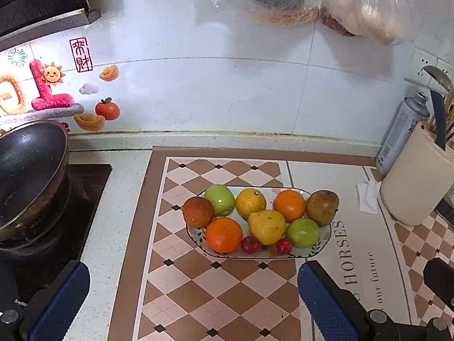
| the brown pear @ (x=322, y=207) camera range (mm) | 404 |
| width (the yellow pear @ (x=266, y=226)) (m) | 0.064 |
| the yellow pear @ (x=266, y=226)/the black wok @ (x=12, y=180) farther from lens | black wok |
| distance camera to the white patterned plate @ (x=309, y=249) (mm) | 417 |
